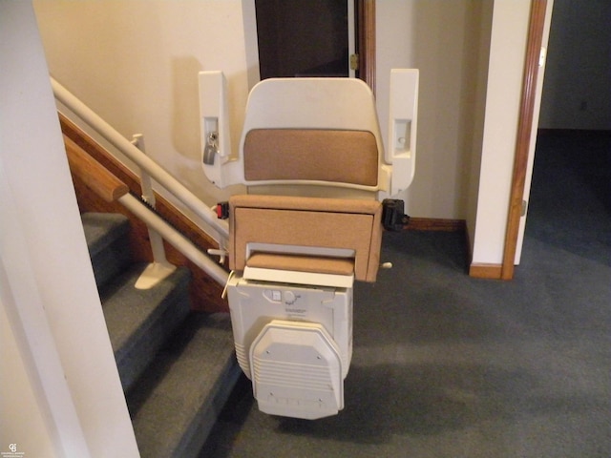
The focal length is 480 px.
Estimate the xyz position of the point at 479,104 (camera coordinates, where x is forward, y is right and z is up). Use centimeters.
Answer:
(237, 87, 62)

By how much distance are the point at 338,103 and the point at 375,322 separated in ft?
3.67

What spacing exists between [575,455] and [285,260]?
1.03m

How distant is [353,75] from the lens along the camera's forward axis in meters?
2.73

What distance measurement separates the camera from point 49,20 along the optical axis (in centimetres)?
160

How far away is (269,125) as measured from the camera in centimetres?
132

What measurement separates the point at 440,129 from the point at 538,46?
76cm

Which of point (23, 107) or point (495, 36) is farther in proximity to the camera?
point (495, 36)

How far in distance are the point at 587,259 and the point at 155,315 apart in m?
2.19

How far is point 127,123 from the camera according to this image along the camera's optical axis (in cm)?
170

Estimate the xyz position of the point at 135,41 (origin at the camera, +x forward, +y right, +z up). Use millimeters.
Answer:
(1575, -565, 622)

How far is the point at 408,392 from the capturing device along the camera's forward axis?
5.44 ft

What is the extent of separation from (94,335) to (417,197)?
2.36 metres

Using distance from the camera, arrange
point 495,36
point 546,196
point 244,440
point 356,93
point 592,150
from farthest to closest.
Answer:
point 592,150 → point 546,196 → point 495,36 → point 244,440 → point 356,93

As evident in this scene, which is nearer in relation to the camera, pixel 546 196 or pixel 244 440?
pixel 244 440

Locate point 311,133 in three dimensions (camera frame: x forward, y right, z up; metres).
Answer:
(1.30, 0.02, 0.26)

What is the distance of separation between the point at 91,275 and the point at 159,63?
3.41ft

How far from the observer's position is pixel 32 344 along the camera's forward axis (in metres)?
0.68

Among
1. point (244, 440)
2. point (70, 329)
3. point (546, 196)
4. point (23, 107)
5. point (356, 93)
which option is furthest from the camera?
point (546, 196)

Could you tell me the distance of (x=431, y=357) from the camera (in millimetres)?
1825

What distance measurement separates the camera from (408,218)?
124 centimetres

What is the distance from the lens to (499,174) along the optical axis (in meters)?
2.22

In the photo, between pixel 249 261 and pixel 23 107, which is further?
pixel 249 261
